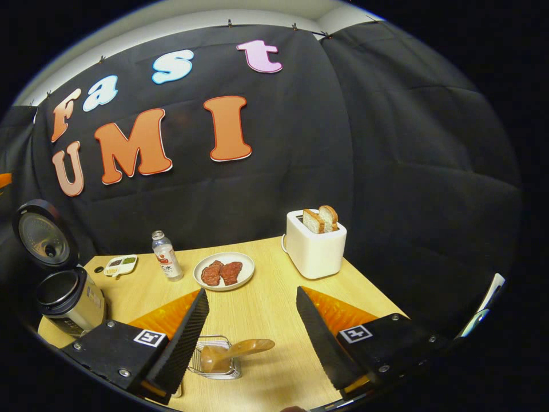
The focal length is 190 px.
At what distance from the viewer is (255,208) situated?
2.478 feet

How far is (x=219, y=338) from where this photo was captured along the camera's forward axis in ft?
0.905

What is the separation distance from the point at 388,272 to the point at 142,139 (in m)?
1.232

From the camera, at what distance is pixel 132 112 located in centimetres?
48.3

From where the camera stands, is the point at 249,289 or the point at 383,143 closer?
the point at 249,289

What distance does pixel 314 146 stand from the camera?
0.736 m

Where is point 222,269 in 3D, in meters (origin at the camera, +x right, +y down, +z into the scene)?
(-0.161, 0.233, 0.537)

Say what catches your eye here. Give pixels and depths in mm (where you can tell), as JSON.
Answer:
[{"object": "little sauce dish", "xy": [121, 264], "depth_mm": 540}, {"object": "small bottle", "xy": [166, 254], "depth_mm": 461}, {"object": "white toaster", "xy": [314, 249], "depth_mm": 428}, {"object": "wire chopstick holder", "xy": [215, 360]}, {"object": "wooden table", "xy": [276, 320], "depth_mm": 337}, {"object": "wooden spoon", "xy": [238, 348]}]

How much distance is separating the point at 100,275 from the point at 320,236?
2.895ft

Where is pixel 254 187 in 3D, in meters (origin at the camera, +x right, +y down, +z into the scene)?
(-0.080, -0.085, 0.728)

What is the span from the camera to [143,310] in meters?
0.331

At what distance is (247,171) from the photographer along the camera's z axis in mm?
701

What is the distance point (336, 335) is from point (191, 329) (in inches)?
3.45

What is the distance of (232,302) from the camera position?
15.86 inches

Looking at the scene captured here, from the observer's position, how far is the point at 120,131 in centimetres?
49.2

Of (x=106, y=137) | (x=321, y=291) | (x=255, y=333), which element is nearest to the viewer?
(x=255, y=333)

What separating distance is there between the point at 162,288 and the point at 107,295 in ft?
0.797
